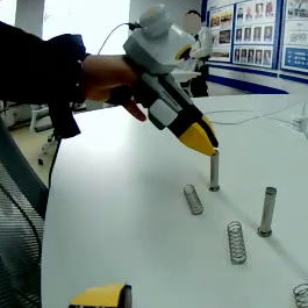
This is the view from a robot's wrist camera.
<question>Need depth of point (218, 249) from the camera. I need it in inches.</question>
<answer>It's roughly 9.1 in from the lens.</answer>
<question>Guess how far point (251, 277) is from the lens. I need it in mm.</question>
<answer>Approximately 188 mm.</answer>
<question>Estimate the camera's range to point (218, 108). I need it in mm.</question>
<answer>Roughly 813 mm.</answer>
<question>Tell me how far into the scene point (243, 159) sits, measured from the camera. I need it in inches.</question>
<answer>About 16.5 in from the camera.</answer>
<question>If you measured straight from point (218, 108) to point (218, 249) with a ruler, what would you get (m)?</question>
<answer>0.654 m or so.</answer>
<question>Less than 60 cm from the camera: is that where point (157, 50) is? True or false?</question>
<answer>true</answer>
